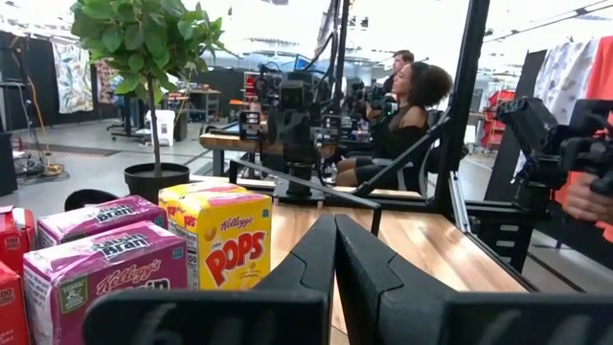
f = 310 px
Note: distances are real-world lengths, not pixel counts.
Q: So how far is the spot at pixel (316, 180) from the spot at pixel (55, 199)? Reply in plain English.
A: Approximately 124.5 in.
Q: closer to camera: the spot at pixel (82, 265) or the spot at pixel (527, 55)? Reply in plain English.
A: The spot at pixel (82, 265).
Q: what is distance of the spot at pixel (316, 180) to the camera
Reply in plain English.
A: Somewhere near 35.1 in.
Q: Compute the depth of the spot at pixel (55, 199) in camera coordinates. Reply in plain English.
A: Roughly 114.5 in from the viewpoint.
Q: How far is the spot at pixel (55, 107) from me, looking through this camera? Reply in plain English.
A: It's 181.8 in away.
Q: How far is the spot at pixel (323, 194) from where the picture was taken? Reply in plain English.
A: The spot at pixel (323, 194) sits about 32.0 in away.
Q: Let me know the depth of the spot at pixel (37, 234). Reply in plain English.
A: Looks like 8.4 in.
